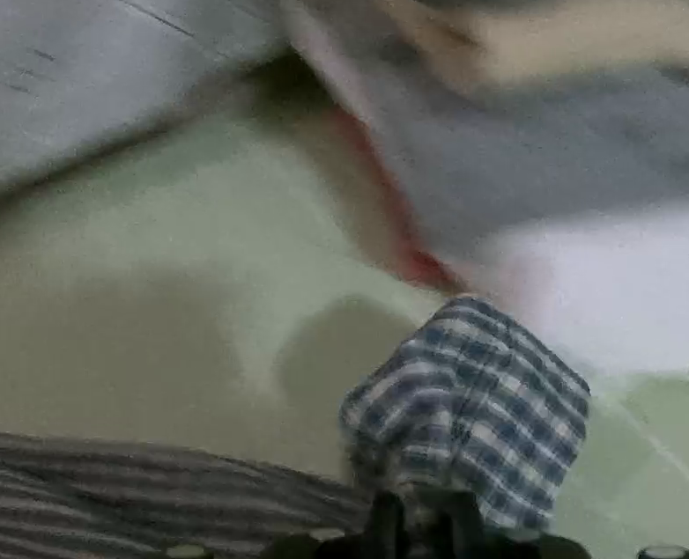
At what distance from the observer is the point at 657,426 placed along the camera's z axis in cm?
23.2

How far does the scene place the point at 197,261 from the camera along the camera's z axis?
357mm

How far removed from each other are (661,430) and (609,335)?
0.044 metres

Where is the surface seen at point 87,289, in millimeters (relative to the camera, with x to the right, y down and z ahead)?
(-148, 3, 355)

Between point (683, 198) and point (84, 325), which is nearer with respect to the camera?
point (683, 198)

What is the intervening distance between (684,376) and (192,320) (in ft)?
0.762

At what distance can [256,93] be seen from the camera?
47.9 centimetres

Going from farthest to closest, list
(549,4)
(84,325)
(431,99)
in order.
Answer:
(84,325), (431,99), (549,4)

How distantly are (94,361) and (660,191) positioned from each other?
0.269 m

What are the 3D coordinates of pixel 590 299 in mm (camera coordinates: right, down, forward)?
(92, 7, 233)

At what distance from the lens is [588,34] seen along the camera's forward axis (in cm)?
21.4

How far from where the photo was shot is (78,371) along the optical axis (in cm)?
30.6

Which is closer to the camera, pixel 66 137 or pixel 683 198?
pixel 683 198

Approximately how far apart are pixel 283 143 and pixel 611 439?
0.302 metres

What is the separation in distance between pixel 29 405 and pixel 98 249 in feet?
0.391

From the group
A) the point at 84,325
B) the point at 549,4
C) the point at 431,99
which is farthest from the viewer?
the point at 84,325

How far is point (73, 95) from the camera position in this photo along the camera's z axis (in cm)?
35.8

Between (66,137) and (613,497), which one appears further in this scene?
(66,137)

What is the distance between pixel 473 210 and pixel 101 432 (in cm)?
18.6

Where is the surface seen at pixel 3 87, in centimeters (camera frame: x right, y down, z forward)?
(-19.9, -11.4, 33.1)

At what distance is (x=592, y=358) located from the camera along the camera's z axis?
24.2 centimetres

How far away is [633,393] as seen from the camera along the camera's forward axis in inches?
9.68

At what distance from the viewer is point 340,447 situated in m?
0.250
